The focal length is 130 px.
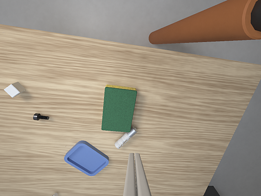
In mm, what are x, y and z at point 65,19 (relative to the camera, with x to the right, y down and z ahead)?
(-453, -544, 929)

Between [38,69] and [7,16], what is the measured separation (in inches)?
40.48

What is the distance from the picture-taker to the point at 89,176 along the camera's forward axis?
0.38 m

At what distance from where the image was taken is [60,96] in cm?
28.6

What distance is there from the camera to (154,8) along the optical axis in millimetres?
946

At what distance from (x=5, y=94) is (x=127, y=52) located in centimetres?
26.5

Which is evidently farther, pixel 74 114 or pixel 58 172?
pixel 58 172

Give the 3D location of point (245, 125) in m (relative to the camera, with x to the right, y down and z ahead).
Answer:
(1.198, 0.282, 1.387)

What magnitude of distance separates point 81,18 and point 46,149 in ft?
3.02

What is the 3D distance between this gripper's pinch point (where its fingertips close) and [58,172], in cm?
32.0

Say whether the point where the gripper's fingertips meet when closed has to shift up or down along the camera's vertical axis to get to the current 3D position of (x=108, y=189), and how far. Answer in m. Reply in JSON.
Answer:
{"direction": "down", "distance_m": 0.211}

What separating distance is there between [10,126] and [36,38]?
0.21 metres

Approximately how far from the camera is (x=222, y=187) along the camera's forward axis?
1.73m

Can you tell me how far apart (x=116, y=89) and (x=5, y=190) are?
437mm

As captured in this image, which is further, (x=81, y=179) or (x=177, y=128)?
(x=81, y=179)

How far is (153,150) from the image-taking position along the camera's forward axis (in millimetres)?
359

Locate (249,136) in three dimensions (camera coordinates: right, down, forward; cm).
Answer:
(129.3, 42.3, 145.0)

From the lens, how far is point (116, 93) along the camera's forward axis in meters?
0.27

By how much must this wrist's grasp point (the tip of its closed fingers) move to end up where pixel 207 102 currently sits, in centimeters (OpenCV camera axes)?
(17.9, -5.4, 16.4)

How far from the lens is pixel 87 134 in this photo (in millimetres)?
326

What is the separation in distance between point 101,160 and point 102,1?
39.24 inches

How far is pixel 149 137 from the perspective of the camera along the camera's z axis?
343mm

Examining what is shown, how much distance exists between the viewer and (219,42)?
106.5 centimetres

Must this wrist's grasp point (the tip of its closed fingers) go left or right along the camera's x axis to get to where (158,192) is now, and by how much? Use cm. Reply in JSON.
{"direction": "right", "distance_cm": 8.5}

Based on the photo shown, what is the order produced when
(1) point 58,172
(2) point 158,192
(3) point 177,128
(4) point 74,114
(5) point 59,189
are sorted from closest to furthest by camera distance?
(4) point 74,114
(3) point 177,128
(1) point 58,172
(5) point 59,189
(2) point 158,192

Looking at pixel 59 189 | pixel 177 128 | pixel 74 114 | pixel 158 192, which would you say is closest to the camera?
pixel 74 114

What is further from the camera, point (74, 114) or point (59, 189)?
point (59, 189)
